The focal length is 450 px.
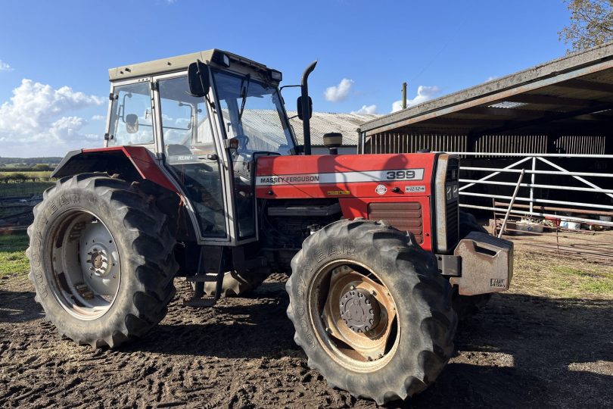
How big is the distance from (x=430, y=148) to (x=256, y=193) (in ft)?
31.3

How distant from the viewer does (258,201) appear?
168 inches

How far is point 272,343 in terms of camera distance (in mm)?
4055

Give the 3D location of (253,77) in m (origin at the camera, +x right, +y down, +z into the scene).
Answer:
(-0.52, -1.27, 4.50)

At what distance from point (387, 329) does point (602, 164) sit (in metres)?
15.2

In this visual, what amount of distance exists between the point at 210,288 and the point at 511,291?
147 inches

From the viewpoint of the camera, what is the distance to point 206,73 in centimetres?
369

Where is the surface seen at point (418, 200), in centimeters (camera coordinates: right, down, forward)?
(91, -3, 366)

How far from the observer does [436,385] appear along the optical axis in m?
3.21

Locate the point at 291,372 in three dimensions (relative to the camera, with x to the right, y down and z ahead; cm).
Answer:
(-11, 130, 349)

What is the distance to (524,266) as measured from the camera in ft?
23.1

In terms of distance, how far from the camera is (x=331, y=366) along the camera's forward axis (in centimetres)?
318

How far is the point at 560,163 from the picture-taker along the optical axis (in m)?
14.1

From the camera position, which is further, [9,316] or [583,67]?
[583,67]

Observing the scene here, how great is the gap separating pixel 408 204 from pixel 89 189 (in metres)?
2.77

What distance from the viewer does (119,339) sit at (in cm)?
383

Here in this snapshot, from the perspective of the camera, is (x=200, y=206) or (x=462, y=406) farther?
(x=200, y=206)

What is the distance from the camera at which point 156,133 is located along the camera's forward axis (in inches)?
172

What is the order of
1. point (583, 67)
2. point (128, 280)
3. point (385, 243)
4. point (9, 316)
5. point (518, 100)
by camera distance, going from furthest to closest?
point (518, 100) > point (583, 67) > point (9, 316) > point (128, 280) > point (385, 243)

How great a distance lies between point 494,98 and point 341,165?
4873mm

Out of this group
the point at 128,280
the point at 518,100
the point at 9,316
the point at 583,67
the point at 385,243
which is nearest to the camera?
the point at 385,243

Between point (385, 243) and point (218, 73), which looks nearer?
point (385, 243)

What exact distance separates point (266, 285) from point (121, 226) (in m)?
2.66
